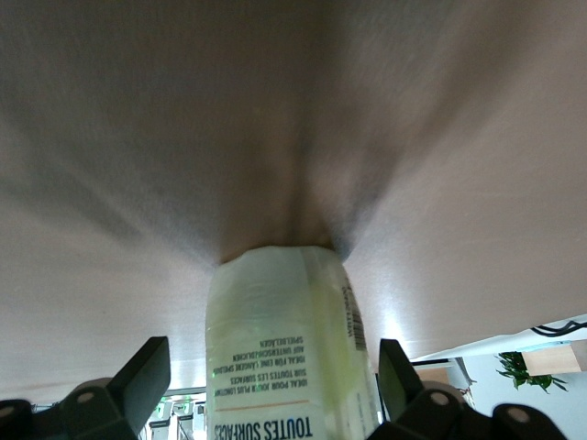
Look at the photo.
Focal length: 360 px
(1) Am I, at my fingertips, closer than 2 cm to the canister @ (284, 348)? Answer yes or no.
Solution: no
